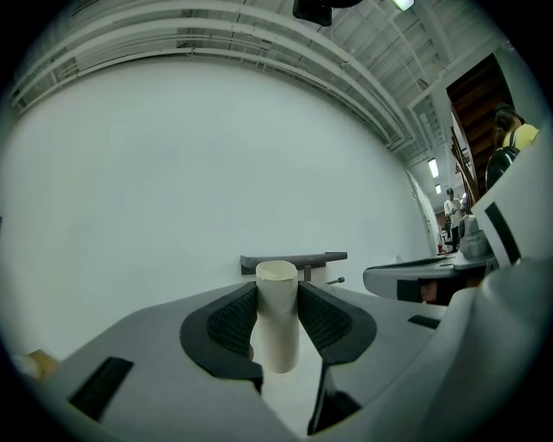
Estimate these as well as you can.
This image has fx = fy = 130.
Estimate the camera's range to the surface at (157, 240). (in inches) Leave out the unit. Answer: 10.3
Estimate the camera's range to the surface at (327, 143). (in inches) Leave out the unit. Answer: 28.2
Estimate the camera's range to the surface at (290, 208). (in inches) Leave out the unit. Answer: 17.7
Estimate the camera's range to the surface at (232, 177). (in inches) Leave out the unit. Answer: 15.6
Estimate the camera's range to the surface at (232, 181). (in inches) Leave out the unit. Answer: 15.5
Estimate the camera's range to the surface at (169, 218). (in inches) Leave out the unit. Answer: 11.4
